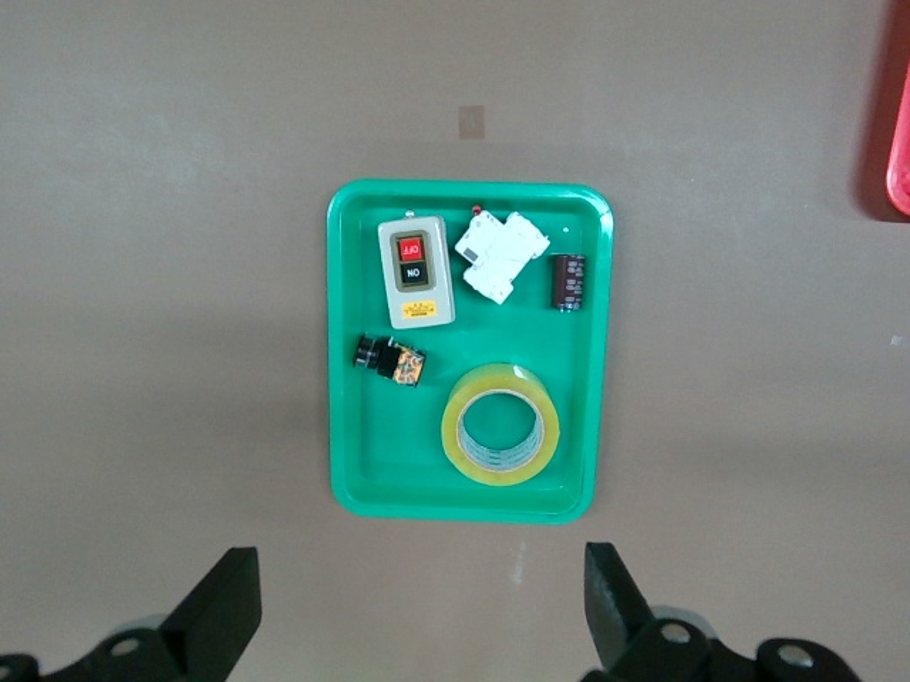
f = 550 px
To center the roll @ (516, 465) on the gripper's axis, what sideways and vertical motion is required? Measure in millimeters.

right 64; down 82

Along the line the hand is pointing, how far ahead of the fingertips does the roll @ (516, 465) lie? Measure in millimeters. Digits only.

357

